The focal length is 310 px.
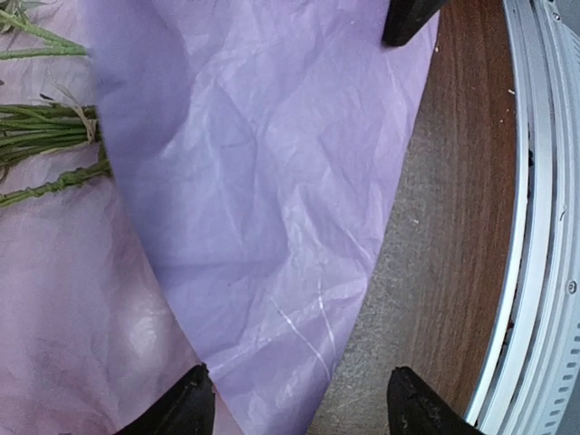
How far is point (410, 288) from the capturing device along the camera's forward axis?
15.5cm

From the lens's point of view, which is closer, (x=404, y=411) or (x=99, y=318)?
(x=404, y=411)

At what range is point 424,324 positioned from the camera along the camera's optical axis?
155mm

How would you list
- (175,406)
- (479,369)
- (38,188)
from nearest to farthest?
(175,406) → (38,188) → (479,369)

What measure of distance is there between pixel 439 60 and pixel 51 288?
0.28 meters

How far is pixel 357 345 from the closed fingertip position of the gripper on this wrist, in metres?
0.07

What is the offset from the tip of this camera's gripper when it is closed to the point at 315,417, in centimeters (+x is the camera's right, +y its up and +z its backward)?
(0.9, -5.2, -5.2)

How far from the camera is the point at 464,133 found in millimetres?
165

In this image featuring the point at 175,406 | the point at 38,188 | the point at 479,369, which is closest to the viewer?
the point at 175,406

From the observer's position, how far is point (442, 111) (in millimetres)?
164

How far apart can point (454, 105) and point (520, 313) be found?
14.5 centimetres

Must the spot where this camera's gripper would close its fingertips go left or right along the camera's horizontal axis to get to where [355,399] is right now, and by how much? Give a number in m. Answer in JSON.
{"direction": "right", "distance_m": 0.031}

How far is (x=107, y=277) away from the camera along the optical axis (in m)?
0.13

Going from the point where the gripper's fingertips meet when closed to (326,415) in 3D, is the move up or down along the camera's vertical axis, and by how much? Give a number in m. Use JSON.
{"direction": "down", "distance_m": 0.051}

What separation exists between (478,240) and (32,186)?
0.26m

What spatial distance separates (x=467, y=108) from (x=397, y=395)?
17.3 cm

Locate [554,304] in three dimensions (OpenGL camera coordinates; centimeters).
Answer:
(19.1, -5.8, -16.6)

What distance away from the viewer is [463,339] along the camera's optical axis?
15.7cm

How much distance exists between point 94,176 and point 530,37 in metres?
0.35

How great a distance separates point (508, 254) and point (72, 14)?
13.30 inches

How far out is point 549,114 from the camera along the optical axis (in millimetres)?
178

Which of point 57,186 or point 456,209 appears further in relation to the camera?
point 456,209

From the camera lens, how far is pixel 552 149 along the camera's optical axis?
0.575 feet

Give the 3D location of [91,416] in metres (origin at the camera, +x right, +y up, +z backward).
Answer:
(-0.123, -0.113, -0.129)

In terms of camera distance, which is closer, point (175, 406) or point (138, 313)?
point (175, 406)

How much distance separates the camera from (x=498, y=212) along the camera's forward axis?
0.17 m

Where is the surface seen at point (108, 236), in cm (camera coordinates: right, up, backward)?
(-9.6, -0.5, -13.5)
